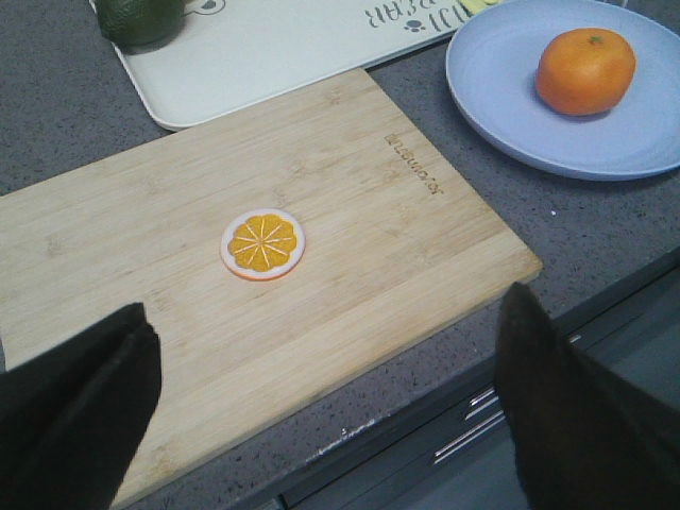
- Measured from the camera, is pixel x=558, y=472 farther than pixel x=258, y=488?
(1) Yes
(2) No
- 2
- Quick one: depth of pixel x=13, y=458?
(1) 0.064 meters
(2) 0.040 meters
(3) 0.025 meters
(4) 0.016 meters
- 1
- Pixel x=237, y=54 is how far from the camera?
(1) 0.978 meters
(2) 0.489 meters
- 2
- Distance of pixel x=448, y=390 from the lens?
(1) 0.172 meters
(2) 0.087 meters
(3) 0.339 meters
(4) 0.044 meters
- 3
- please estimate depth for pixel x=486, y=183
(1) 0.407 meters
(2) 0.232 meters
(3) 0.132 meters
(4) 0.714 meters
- 1
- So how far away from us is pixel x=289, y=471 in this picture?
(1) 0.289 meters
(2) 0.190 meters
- 1
